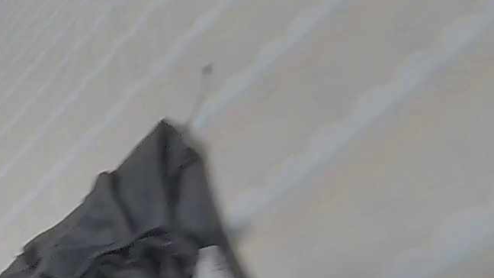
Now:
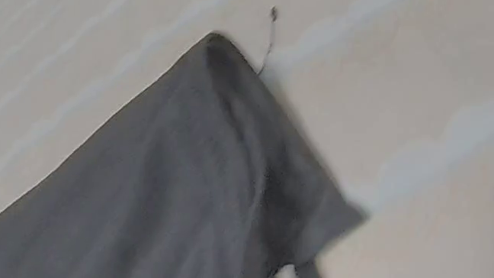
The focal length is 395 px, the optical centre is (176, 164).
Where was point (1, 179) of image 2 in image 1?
[33, 209]
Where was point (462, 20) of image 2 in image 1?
[324, 64]
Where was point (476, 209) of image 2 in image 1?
[322, 198]
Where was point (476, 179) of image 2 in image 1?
[323, 179]
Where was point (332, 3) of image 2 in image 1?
[243, 59]
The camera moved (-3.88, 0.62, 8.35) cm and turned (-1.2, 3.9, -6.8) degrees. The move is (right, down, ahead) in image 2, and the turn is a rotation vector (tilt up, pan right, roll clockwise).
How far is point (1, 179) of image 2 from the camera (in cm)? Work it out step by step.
Same point in image 1: (33, 209)
Lens distortion: too large to triangulate
Depth by eye ≈ 28.7 cm
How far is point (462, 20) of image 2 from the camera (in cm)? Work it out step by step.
Same point in image 1: (324, 64)
Lens distortion: too large to triangulate
Depth by eye ≈ 13.0 cm
